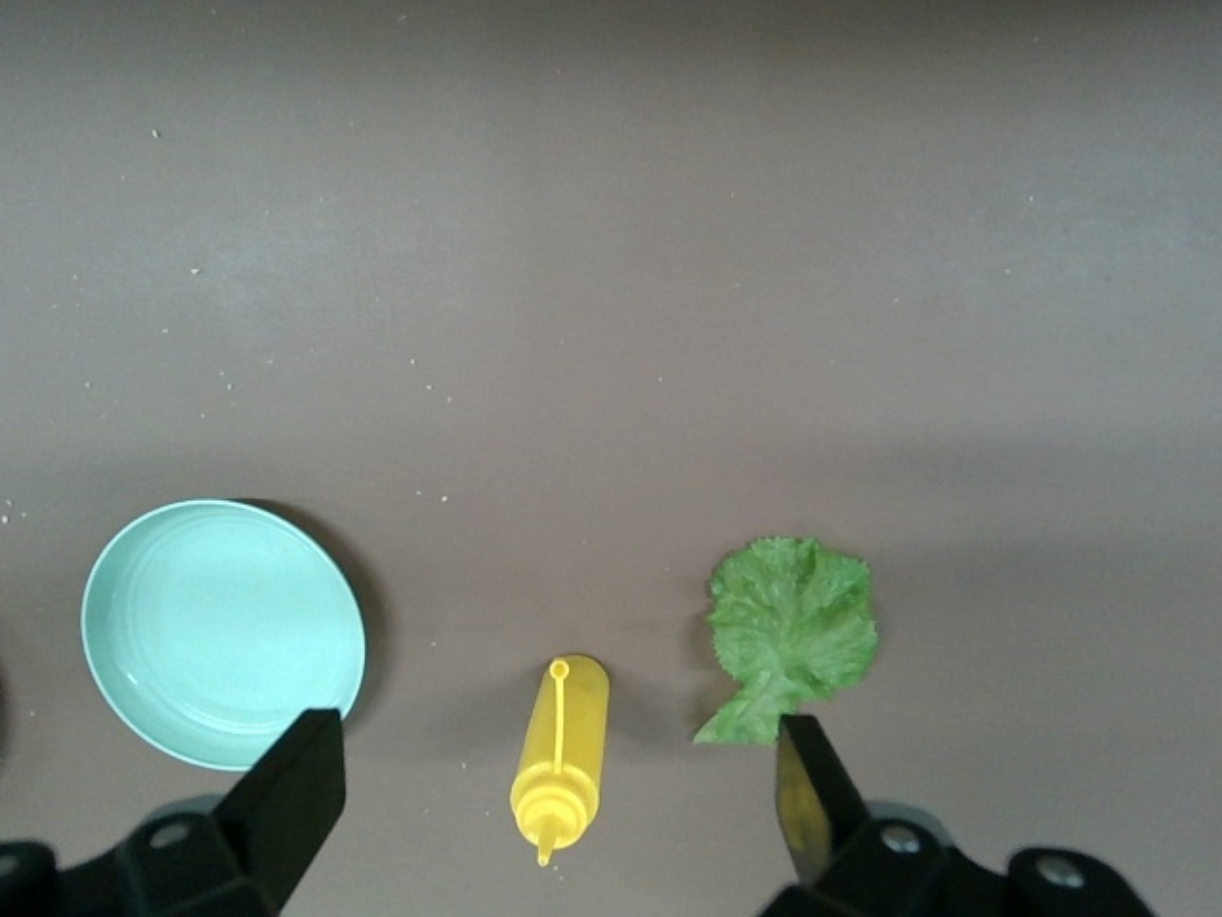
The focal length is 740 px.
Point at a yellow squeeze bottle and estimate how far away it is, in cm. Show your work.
Location: (566, 753)
Opposite edges: (521, 748), (602, 770)
Size in the image = sqrt((602 - 521)**2 + (770 - 748)**2) = 84 px
Actual size ~ 4.8 cm
Depth = focal length * actual size / size in the image = 740 * 4.8 / 84 = 42.3 cm
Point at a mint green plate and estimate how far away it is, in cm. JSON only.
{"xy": [224, 633], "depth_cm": 52.7}
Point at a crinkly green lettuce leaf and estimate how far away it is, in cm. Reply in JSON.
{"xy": [793, 633], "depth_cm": 50.5}
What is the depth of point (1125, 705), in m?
0.518
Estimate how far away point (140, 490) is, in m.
0.517
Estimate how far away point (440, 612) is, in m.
0.524
